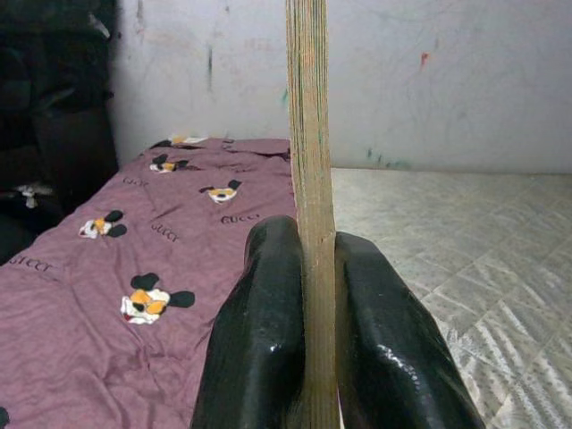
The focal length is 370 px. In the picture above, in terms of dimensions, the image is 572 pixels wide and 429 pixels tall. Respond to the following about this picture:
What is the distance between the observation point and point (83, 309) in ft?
2.061

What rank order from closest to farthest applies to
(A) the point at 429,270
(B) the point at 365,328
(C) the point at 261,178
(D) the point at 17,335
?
(B) the point at 365,328, (D) the point at 17,335, (A) the point at 429,270, (C) the point at 261,178

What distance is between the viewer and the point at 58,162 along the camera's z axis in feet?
3.596

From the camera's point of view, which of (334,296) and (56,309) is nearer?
(334,296)

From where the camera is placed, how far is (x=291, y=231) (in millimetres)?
87

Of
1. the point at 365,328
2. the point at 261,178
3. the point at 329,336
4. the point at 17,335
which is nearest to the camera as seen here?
the point at 365,328

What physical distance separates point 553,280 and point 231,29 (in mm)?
1166

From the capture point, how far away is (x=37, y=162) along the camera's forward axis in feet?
3.489

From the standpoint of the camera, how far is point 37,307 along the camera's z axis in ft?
2.094

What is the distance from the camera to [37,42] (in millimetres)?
936

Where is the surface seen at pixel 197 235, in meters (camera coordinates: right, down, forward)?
(-0.209, 0.055, 0.854)

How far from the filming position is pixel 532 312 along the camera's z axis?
2.162 feet

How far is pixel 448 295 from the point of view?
0.700 metres

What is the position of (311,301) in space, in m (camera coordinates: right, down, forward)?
(0.006, 0.021, 0.083)

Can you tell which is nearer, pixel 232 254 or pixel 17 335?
pixel 17 335

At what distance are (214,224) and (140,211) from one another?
213 mm

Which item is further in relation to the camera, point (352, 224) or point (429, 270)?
point (352, 224)

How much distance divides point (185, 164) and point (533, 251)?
40.49 inches

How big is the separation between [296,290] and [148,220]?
91.2 cm

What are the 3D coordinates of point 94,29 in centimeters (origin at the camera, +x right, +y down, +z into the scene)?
(-61.4, -58.4, 115.6)

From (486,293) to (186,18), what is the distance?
1204mm

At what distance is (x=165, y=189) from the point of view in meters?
1.067

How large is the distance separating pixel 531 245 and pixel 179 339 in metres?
0.834
